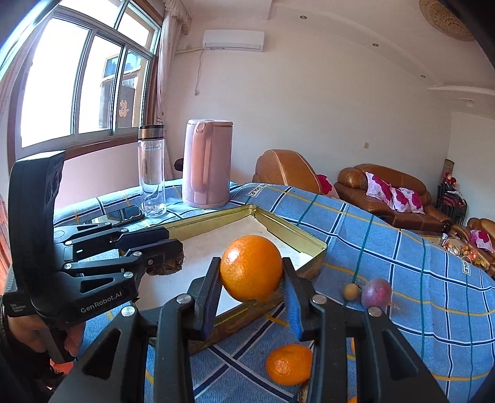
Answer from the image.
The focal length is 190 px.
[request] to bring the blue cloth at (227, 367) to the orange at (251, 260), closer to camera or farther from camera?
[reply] closer
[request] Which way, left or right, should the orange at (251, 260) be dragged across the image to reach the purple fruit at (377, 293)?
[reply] right
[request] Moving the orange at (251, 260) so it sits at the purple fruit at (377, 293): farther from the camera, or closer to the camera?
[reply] farther
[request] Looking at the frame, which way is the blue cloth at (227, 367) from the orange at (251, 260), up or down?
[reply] down
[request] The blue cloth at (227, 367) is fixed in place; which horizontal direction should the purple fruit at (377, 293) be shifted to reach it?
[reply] left
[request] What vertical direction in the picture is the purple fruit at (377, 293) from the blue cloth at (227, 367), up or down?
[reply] up
